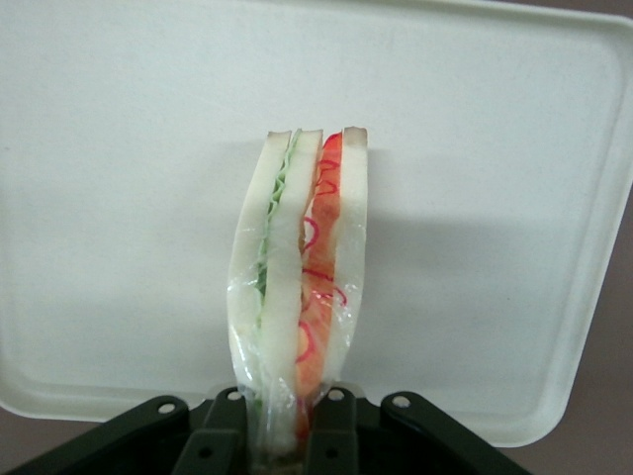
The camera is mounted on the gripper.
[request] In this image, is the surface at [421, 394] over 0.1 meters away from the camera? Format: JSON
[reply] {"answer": true}
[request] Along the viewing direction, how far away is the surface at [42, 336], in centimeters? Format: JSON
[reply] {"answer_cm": 24.2}
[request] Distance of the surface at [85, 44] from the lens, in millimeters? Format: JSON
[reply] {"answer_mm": 201}
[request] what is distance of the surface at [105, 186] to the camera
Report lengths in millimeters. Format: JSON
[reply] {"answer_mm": 220}
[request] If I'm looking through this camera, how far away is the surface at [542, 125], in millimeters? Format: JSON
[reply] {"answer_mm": 216}
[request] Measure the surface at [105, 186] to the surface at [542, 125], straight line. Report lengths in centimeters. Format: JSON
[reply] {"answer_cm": 25.2}
